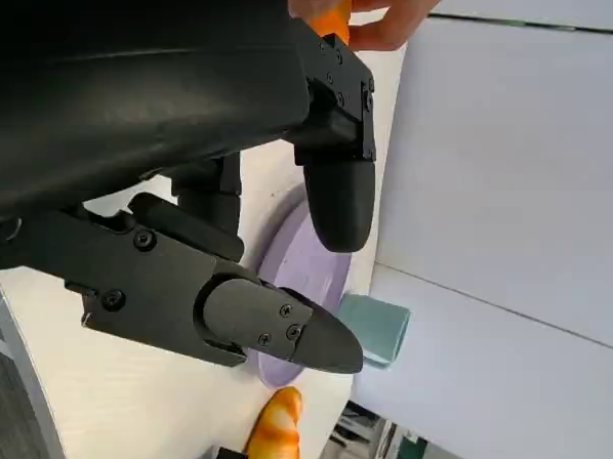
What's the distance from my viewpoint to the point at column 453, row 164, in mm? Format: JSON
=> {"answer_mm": 578}
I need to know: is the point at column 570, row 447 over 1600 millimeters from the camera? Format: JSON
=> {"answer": false}
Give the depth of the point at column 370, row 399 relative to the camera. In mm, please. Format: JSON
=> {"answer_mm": 884}
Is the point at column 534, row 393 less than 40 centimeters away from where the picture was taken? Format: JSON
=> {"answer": false}
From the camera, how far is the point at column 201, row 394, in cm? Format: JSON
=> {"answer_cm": 31.1}
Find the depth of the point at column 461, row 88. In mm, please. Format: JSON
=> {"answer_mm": 535}
